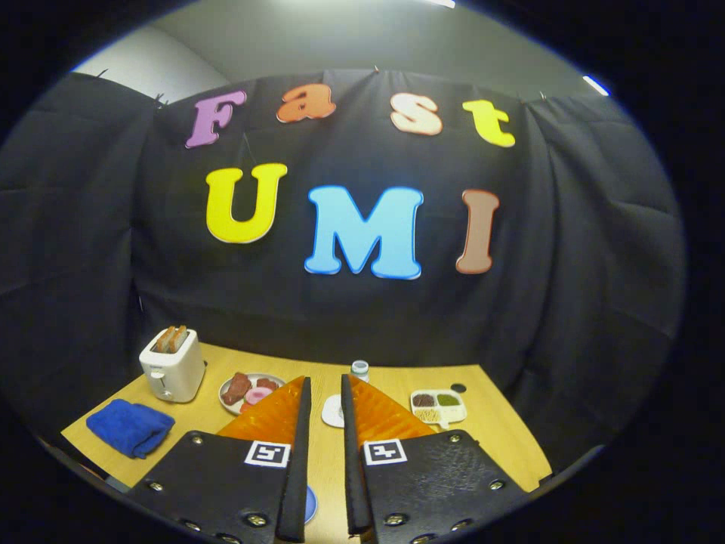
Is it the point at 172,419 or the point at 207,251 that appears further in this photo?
the point at 207,251

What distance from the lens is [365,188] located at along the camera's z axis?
0.678 meters

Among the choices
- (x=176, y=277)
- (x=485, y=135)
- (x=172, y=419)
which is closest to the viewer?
(x=172, y=419)

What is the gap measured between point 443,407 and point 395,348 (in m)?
0.278

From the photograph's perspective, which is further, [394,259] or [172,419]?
[394,259]

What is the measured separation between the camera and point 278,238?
0.711 m

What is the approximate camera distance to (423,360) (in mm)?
777

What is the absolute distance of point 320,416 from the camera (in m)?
0.524

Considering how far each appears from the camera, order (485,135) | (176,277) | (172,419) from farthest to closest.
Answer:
(176,277), (485,135), (172,419)

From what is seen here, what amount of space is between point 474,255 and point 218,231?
2.692ft

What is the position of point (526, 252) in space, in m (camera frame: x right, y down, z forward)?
(0.550, -0.078, 0.696)

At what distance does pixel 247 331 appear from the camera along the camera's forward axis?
30.40 inches

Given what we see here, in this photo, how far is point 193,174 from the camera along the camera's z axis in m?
0.681

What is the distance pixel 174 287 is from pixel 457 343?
3.496ft

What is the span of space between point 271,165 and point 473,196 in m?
0.626

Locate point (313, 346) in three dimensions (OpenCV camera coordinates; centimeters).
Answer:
(-15.9, 28.3, 77.5)

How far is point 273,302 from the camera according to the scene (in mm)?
748

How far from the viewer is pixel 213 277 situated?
0.739 metres

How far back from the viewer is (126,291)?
28.31 inches

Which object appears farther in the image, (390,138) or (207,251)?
(207,251)

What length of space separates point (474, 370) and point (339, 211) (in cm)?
76.4

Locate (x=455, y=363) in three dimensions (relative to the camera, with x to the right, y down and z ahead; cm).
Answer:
(33.7, 36.2, 77.8)

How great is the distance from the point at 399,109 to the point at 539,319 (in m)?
0.950
